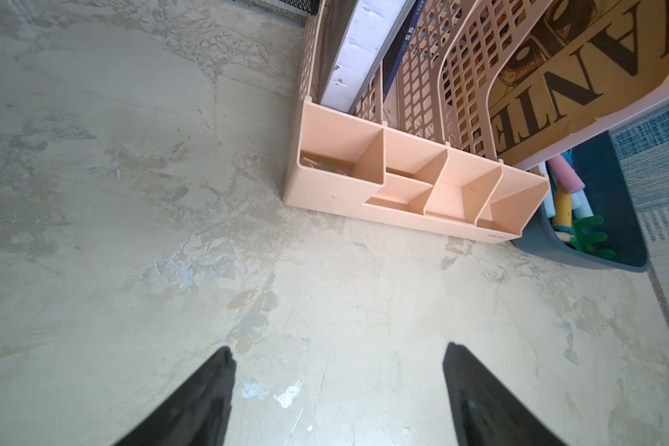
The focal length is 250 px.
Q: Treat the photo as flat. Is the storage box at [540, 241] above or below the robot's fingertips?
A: above
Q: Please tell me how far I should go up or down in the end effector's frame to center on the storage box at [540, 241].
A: down 0.099 meters
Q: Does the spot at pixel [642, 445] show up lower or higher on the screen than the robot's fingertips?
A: lower
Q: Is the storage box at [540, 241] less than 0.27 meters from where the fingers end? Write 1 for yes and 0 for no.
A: 0
